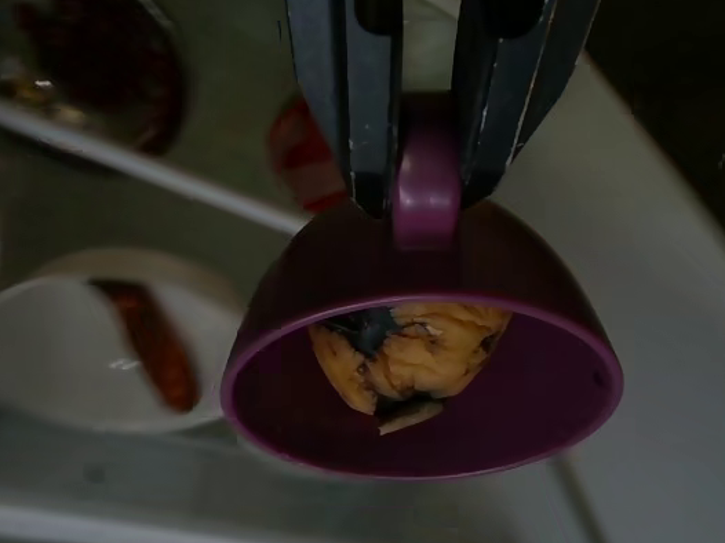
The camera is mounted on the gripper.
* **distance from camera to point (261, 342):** 102 mm
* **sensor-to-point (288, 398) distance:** 154 mm
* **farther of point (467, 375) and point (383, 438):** point (383, 438)
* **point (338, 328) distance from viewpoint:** 136 mm
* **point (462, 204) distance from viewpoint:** 95 mm
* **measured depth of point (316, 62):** 72 mm
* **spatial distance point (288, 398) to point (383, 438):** 32 mm
